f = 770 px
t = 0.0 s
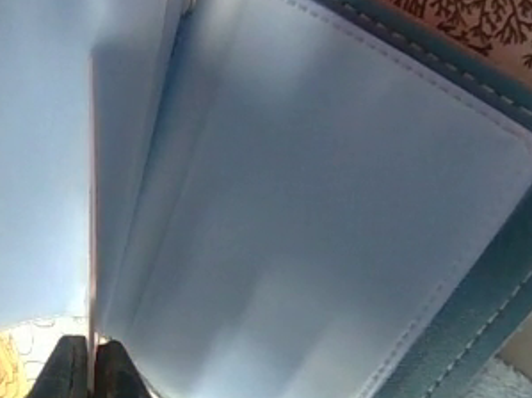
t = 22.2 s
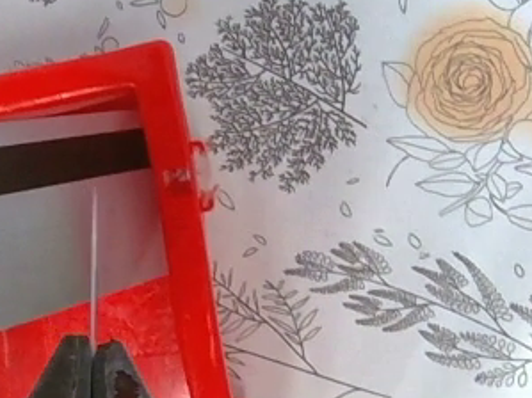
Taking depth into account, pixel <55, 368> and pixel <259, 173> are 15.9 cm apart.
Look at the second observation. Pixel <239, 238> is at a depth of 27.1 cm.
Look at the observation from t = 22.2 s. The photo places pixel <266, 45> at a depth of 26.5 cm.
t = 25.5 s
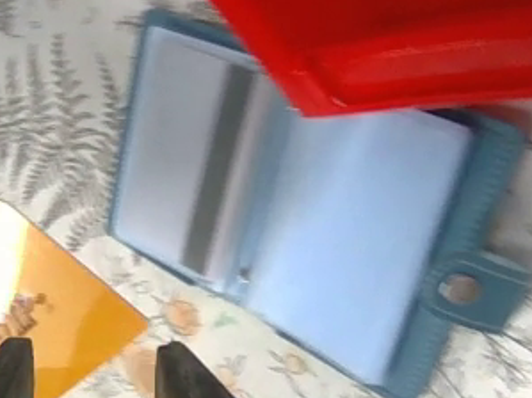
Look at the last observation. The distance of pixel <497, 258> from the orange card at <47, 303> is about 14.0 cm.
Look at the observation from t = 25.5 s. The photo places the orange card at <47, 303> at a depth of 20.8 cm.
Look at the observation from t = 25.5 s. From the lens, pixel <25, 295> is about 20.8 cm away.
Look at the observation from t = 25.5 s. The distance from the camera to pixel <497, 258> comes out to 25.8 cm.
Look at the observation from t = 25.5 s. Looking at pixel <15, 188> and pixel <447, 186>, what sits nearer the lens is pixel <447, 186>.
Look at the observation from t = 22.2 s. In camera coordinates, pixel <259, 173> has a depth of 26.9 cm.
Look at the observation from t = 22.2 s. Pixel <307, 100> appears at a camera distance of 26.7 cm.
